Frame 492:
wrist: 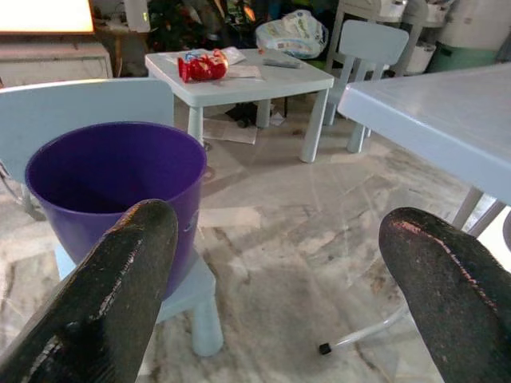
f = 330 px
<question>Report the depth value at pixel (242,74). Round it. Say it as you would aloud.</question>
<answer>one hundred thirty-three centimetres</answer>
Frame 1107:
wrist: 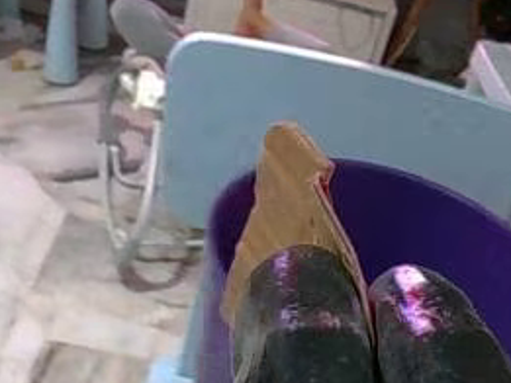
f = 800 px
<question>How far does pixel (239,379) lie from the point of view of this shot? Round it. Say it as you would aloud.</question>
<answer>eight centimetres</answer>
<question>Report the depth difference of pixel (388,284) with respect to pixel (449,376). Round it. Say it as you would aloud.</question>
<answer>two centimetres</answer>
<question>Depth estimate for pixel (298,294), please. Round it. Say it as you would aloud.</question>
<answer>eight centimetres</answer>
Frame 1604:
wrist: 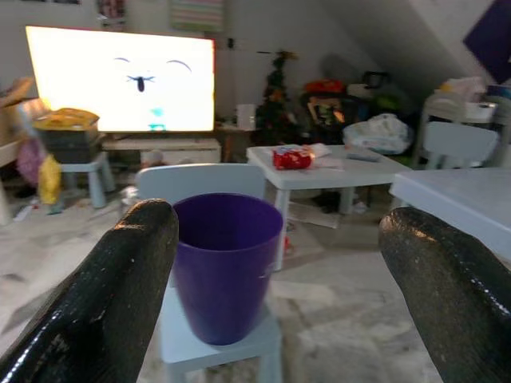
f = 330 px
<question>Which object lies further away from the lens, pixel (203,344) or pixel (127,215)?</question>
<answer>pixel (203,344)</answer>
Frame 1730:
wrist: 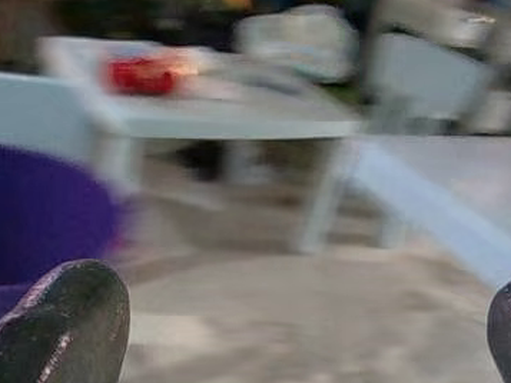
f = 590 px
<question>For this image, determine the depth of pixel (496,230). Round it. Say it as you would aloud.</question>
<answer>forty-nine centimetres</answer>
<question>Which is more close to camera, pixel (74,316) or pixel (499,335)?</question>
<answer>pixel (74,316)</answer>
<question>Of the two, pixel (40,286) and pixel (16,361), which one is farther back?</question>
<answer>pixel (40,286)</answer>
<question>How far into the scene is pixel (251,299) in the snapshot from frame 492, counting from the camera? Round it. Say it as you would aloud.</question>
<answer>one hundred one centimetres</answer>
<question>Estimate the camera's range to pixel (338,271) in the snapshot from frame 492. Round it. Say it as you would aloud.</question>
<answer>one hundred fourteen centimetres</answer>
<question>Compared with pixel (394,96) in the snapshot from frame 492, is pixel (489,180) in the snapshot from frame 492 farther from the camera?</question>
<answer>no</answer>
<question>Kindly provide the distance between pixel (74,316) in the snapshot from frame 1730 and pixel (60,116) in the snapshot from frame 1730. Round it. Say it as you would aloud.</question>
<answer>eighty-five centimetres</answer>
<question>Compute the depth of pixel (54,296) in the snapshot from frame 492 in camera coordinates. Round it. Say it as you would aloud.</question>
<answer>six centimetres</answer>
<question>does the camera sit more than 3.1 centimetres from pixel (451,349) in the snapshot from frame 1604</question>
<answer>yes</answer>
